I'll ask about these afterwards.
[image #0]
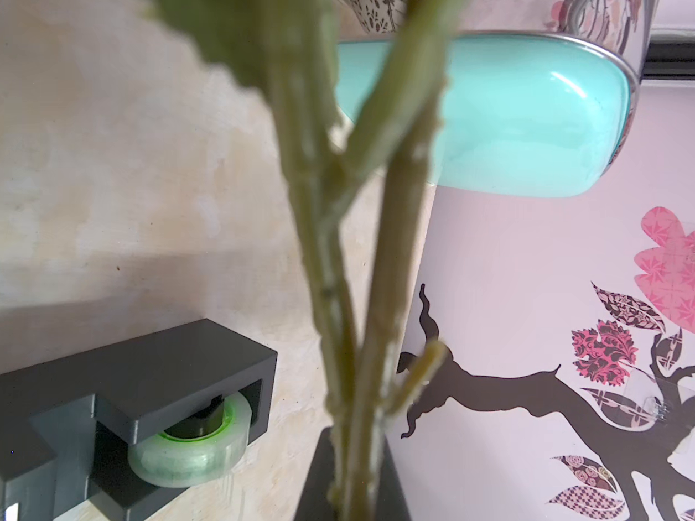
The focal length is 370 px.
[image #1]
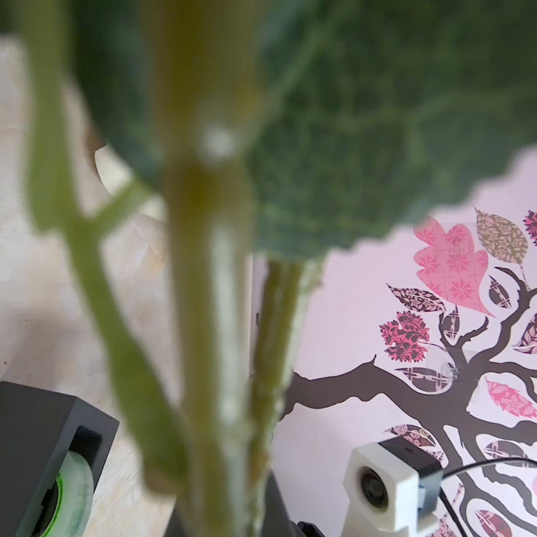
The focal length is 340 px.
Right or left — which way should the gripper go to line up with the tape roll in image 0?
left
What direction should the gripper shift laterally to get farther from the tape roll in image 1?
right
